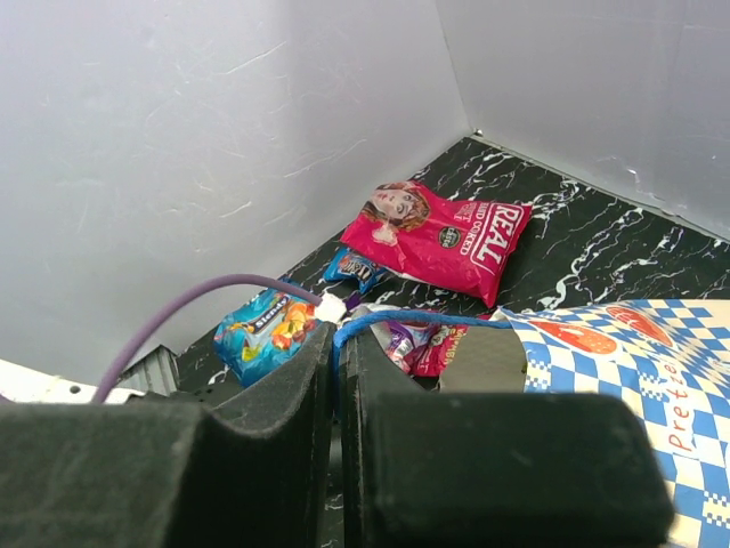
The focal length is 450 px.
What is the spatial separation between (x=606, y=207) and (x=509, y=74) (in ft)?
0.863

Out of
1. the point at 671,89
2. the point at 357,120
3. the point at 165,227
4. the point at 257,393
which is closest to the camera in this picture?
the point at 257,393

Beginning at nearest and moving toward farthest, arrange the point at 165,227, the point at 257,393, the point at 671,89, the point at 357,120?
the point at 257,393
the point at 671,89
the point at 165,227
the point at 357,120

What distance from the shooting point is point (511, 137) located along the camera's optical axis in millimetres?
811

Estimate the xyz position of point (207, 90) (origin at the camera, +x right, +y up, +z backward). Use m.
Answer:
(-0.231, 0.272, -0.648)

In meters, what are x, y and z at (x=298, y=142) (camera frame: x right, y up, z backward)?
(-0.113, 0.228, -0.753)

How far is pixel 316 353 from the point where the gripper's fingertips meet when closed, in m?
0.035

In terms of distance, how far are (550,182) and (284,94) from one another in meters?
0.447

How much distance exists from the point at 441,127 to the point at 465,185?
0.158 m

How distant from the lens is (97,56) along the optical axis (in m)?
0.568

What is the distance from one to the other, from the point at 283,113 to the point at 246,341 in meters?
0.365

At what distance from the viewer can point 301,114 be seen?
732 mm

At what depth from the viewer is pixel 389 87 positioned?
2.571ft

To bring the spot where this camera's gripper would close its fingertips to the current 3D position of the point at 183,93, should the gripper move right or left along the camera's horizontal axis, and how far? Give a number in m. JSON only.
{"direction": "left", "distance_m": 0.252}

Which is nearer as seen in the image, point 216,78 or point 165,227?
point 216,78

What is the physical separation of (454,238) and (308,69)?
0.354m

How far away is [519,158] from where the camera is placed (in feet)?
2.584

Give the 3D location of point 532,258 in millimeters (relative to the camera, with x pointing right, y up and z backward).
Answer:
(237, 28, -637)

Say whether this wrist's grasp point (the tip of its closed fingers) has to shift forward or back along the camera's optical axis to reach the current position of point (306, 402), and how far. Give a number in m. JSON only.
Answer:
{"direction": "back", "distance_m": 0.064}

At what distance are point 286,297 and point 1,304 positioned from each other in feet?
1.374

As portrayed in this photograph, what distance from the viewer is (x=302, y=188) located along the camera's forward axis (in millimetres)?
802

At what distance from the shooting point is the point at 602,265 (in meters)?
0.587

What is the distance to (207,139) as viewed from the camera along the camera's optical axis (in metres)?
0.682

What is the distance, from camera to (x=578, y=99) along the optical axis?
632mm

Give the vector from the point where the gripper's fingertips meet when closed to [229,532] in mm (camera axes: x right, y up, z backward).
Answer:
(-6, -9, 104)

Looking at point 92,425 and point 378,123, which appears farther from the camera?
point 378,123

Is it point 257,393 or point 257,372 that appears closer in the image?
point 257,393
